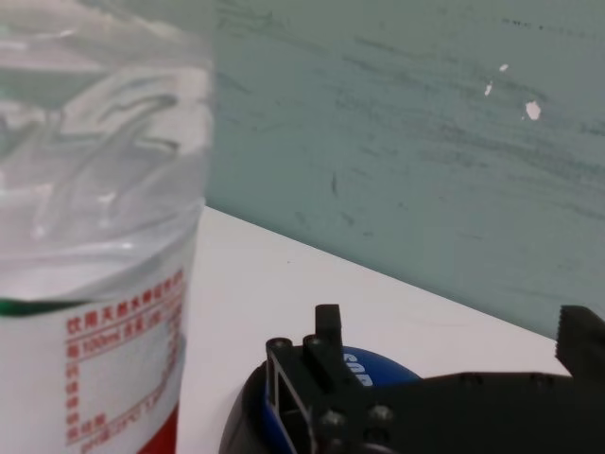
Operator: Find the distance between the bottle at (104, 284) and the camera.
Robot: 7.1 centimetres
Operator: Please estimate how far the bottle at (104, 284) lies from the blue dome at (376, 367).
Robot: 15.2 centimetres
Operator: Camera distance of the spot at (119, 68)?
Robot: 44.1 centimetres
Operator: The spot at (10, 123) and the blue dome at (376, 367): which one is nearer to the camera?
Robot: the blue dome at (376, 367)
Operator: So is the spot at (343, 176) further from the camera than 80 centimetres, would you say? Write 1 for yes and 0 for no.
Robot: 0
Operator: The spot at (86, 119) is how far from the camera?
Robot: 44.4 centimetres
